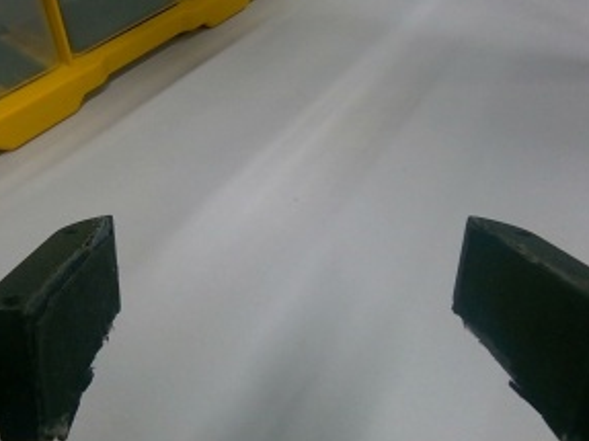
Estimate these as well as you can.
**Which is nearer in depth, the point at (74, 279) or the bare white tabletop at (327, 122)?**
point at (74, 279)

**Has the point at (509, 93) got more than 20 centimeters of space between it and the camera?**
Yes.

**How much distance separates the camera from the point at (300, 228)? (Unit: cm)**
23.8

**Depth estimate for the point at (198, 308), please. (Unit: cm)**
20.1

**please estimate depth for the point at (374, 261)
(Unit: cm)**
23.1

